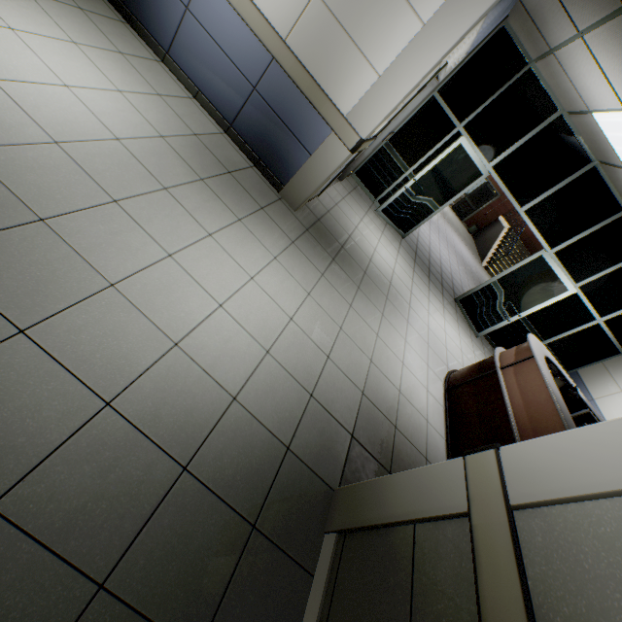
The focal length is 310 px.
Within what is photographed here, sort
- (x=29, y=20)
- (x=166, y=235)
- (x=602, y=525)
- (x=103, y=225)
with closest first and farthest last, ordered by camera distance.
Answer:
(x=602, y=525) → (x=103, y=225) → (x=166, y=235) → (x=29, y=20)

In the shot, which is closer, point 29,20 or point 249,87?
point 29,20

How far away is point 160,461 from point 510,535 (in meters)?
1.57

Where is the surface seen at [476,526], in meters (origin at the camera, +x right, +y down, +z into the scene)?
(0.71, 0.92, 1.33)

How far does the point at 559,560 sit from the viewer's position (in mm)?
1107

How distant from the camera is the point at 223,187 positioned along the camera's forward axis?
3.14m

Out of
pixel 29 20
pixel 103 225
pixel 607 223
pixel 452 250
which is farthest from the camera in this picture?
pixel 452 250

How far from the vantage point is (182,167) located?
2846mm

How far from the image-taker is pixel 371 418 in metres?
2.88

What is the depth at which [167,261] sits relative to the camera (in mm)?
2191

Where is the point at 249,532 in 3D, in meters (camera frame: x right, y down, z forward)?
(-0.33, 1.18, 1.66)

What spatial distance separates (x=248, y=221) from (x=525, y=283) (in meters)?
6.05

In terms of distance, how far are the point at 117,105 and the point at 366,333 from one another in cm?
323

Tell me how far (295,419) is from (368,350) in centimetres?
147

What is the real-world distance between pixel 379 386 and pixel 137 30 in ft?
15.6

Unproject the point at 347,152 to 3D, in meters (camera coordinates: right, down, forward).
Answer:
(0.40, -1.75, 3.43)

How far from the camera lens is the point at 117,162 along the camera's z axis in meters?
2.34

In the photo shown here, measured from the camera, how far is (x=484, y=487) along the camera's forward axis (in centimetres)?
143

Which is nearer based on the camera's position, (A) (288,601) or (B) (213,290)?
(A) (288,601)

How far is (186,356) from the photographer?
192 cm

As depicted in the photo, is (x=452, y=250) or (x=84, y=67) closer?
(x=84, y=67)

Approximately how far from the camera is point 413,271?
20.5ft

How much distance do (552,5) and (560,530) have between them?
17.0 feet
